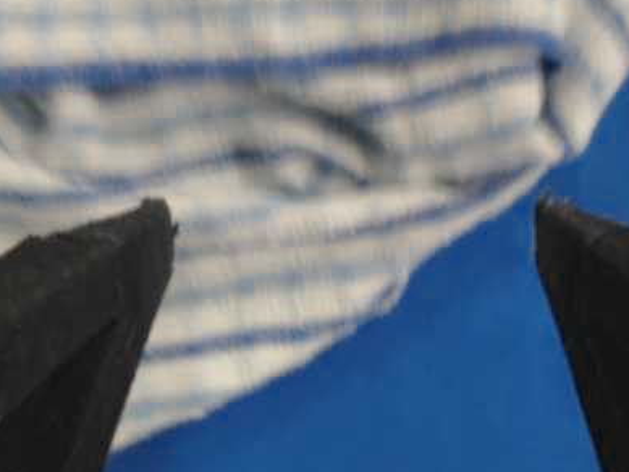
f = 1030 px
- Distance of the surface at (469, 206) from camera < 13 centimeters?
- Nope
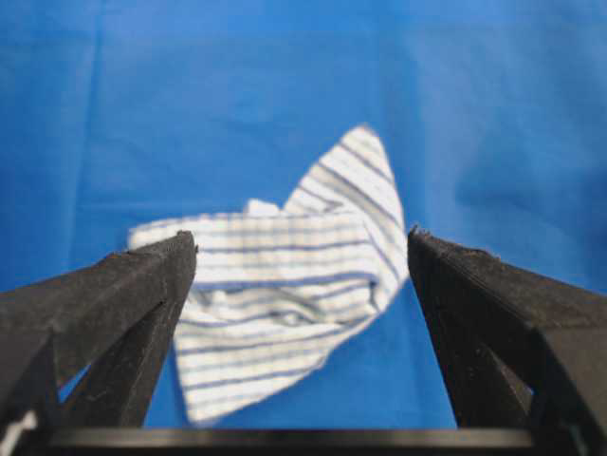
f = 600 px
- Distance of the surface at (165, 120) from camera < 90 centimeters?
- Yep
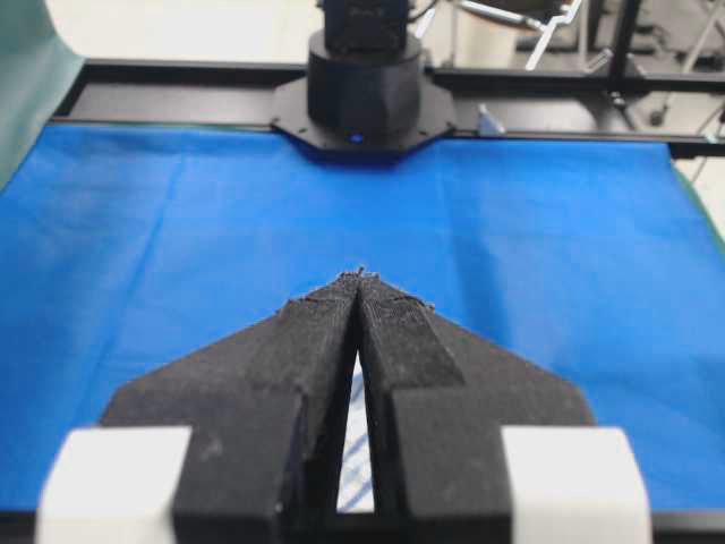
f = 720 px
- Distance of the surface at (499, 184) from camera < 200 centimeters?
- Yep
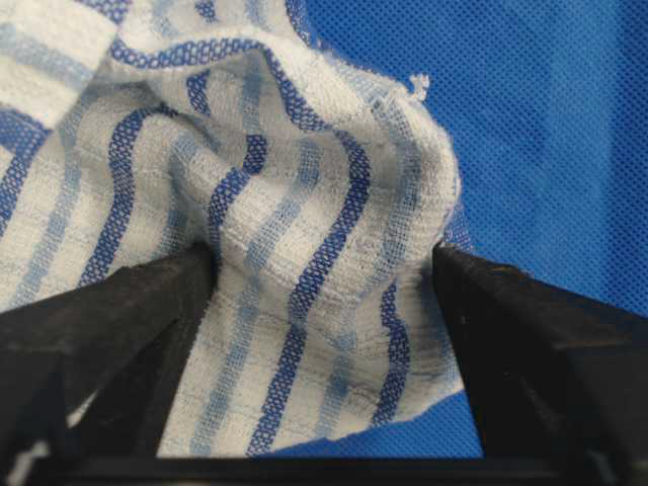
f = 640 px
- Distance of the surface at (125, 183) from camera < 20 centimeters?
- Yep
